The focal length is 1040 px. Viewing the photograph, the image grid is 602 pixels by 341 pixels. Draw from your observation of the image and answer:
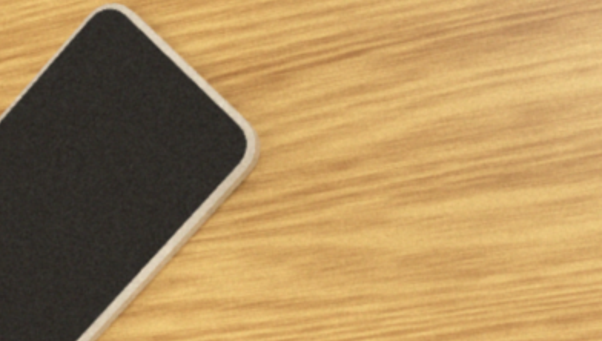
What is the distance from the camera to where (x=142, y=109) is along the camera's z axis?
1.009 feet

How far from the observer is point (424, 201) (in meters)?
0.292

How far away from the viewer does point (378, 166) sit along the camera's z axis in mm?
297

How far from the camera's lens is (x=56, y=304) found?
0.306m

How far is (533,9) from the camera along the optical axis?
0.292 metres

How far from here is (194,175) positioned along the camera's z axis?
0.301 metres

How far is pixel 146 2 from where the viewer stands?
0.321 meters

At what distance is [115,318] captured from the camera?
1.017ft
